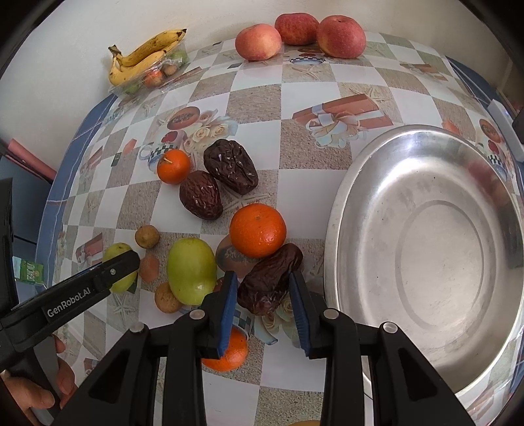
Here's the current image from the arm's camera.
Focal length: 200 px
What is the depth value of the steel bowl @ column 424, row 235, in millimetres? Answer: around 126 millimetres
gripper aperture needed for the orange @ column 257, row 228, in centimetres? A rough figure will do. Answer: around 4 centimetres
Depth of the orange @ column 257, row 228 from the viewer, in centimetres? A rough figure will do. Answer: around 13 centimetres
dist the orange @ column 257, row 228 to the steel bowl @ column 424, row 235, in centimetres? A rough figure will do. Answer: around 14 centimetres
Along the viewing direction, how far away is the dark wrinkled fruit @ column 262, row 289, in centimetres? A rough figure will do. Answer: around 12 centimetres
